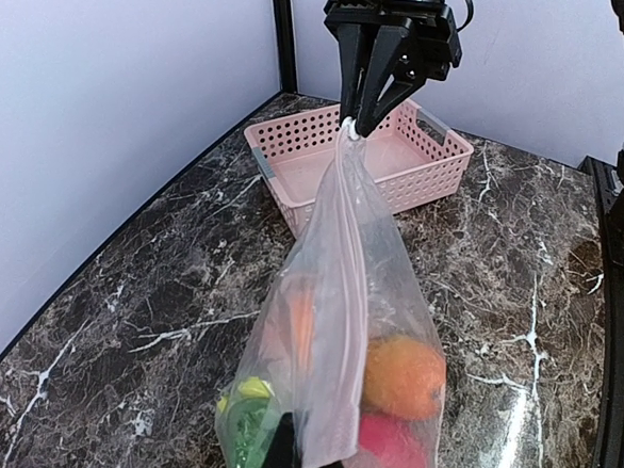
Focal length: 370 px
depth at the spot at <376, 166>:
59.5 cm
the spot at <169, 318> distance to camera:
41.5 cm
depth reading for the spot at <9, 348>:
38.8 cm
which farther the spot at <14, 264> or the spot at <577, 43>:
The spot at <577, 43>
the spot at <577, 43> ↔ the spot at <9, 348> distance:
108.1 cm
